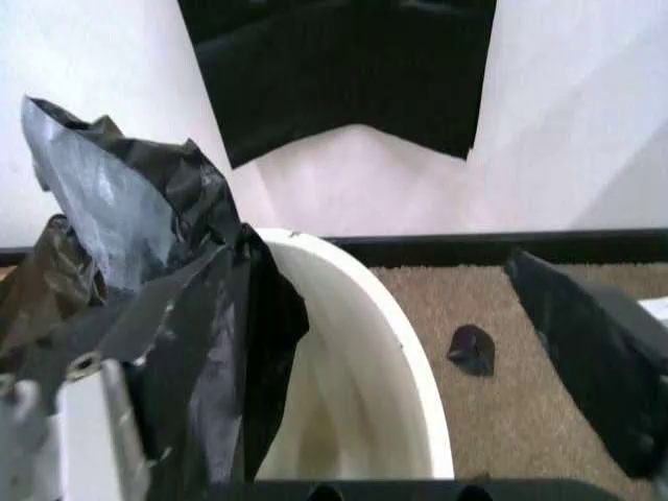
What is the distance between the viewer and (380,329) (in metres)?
0.23

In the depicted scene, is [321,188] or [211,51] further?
[321,188]

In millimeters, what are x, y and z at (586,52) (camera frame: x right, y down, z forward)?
(279, -162, 360)

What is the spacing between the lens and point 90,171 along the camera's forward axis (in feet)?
0.61

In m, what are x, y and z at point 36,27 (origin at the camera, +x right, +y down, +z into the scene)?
(-0.342, -0.197, 0.394)

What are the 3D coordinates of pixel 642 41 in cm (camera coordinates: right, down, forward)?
(33.0, -16.6, 35.0)

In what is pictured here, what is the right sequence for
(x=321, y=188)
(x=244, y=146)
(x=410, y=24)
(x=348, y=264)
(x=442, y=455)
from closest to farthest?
(x=442, y=455)
(x=348, y=264)
(x=410, y=24)
(x=244, y=146)
(x=321, y=188)

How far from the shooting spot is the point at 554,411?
1.400 feet

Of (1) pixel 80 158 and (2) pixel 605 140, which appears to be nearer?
(1) pixel 80 158

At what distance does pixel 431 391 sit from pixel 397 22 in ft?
0.87

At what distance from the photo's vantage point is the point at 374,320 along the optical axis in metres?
0.24

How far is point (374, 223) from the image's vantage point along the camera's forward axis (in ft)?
1.74

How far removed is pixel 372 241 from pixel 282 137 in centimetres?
20.5

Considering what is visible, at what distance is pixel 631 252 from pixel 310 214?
49.7cm

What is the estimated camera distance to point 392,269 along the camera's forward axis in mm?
569

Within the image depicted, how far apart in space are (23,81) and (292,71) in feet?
1.19

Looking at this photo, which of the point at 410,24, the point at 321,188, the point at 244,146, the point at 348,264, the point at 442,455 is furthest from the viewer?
the point at 321,188

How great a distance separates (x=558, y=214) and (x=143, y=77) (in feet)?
1.93

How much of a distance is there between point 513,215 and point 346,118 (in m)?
0.28

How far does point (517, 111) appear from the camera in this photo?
0.40 m

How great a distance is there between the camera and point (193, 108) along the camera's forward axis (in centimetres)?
43.8

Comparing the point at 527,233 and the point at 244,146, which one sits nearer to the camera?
the point at 244,146

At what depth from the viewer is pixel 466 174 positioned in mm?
463
